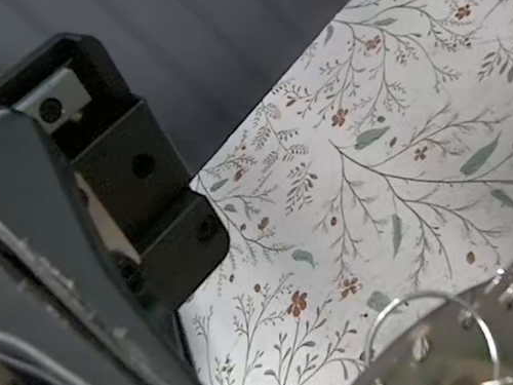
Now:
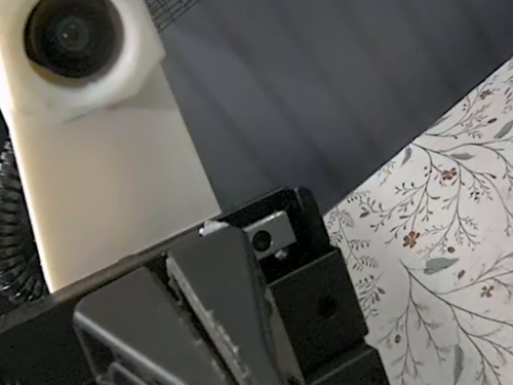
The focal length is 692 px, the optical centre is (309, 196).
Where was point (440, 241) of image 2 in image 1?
[369, 113]
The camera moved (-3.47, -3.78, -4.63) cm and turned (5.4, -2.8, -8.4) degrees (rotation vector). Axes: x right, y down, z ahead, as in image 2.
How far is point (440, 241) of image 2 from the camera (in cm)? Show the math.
In image 1: (369, 113)
Lens distortion: small, but non-square pixels can throw off triangulation
Depth: about 60.5 cm
